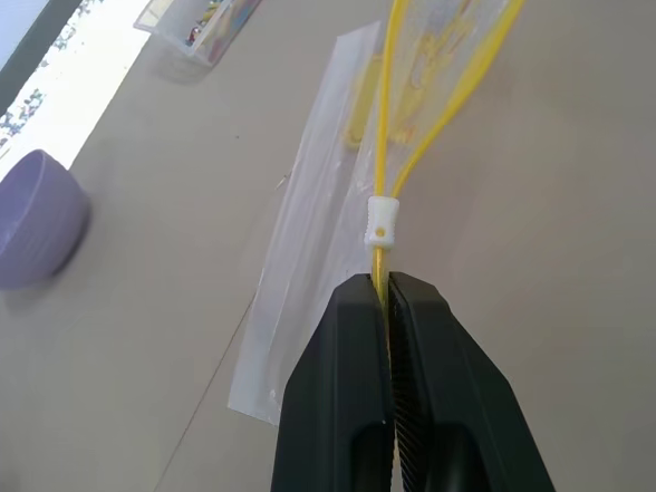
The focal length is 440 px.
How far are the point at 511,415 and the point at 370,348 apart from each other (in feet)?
0.07

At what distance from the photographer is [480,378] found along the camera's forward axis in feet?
0.21

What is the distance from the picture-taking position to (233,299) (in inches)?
8.69

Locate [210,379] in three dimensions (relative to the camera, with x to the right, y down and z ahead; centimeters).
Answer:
(-5.6, 6.4, 20.9)

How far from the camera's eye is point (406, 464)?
6.9 centimetres

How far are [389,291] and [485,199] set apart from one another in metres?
0.09

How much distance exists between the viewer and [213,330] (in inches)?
8.72

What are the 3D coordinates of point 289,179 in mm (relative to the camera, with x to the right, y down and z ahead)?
(-20, -34, 227)

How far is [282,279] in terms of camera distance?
0.664 feet

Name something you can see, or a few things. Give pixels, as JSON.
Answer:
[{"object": "clear yellow-sealed plastic bag", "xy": [316, 238]}]

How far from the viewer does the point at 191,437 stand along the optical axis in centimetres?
20.3

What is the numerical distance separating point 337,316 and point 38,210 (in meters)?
0.35

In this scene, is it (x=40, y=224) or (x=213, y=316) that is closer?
(x=213, y=316)

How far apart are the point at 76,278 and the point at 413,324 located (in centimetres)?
34.9

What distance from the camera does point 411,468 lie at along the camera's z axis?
0.219ft

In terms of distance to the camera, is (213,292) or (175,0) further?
(175,0)

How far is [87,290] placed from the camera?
32.9cm
